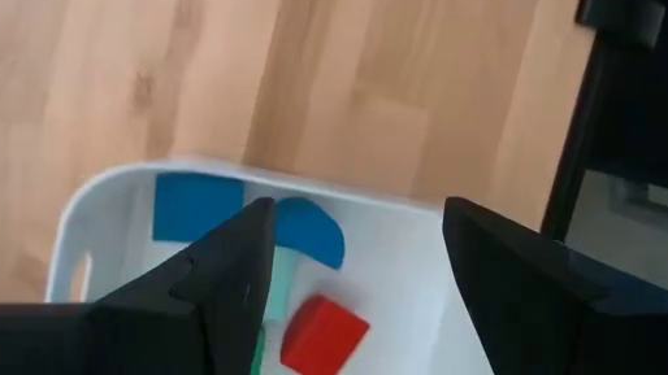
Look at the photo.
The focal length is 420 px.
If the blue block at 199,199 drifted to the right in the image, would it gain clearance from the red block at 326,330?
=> no
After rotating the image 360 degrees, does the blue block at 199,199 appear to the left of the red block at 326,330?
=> yes
